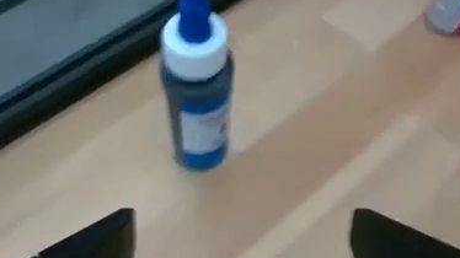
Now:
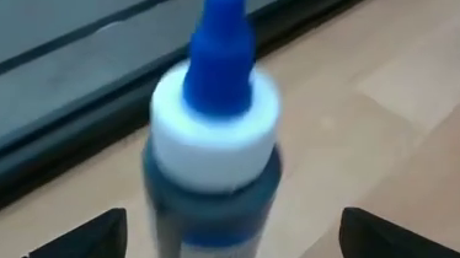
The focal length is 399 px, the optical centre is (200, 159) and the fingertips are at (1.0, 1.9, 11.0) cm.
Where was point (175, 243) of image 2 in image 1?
[177, 114]
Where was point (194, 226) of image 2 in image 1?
[187, 101]
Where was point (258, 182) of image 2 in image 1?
[220, 73]
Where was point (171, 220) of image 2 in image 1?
[174, 99]
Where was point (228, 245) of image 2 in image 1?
[207, 111]
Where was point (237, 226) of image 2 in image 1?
[211, 99]
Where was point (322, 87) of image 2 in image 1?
[297, 15]
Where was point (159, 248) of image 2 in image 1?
[169, 121]
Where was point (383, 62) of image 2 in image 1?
out of view
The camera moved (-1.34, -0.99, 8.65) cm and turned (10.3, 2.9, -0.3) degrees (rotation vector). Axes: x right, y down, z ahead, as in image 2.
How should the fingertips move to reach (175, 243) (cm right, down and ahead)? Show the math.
Match in image 1: (177, 114)
Lens distortion: small
Without the rotation = (177, 114) rotated by (-10.3, -2.9, 0.3) degrees = (157, 186)
Parallax in y = 186 - 243 = -57 px
Pixels from centre = 186 - 159 = 27 px
Depth = (focal length * move down - pixels from centre * move ahead) / parallax = (399 * (-0.99) - 27 * 8.65) / (-57) = (-395.01 - 233.55) / (-57) = -628.56 / (-57) = 11.0 cm
Right of the camera = (x - centre x) * depth / focal length = (175 - 200) * 11.0 / 399 = -0.7 cm
Down from the camera = (y - centre y) * depth / focal length = (243 - 159) * 11.0 / 399 = 2.3 cm
Offset = (right, down, depth) - fingertips = (-0.7, 2.3, 11.0) - (1.0, 1.9, 11.0) = (-1.7, 0.4, 0.0) cm
Would the fingertips close on that exact spot? yes
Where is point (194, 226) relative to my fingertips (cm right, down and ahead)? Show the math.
Match in image 1: (187, 101)
Lens distortion: small
Without the rotation = (187, 101) rotated by (-10.3, -2.9, 0.3) degrees = (167, 173)
Parallax in y = 173 - 226 = -53 px
Pixels from centre = 173 - 159 = 14 px
Depth = (focal length * move down - pixels from centre * move ahead) / parallax = (399 * (-0.99) - 14 * 8.65) / (-53) = (-395.01 - 121.1) / (-53) = -516.11 / (-53) = 9.7 cm
Right of the camera = (x - centre x) * depth / focal length = (194 - 200) * 9.7 / 399 = -0.1 cm
Down from the camera = (y - centre y) * depth / focal length = (226 - 159) * 9.7 / 399 = 1.6 cm
Offset = (right, down, depth) - fingertips = (-0.1, 1.6, 9.7) - (1.0, 1.9, 11.0) = (-1.1, -0.3, -1.3) cm
Would the fingertips close on that exact spot? yes
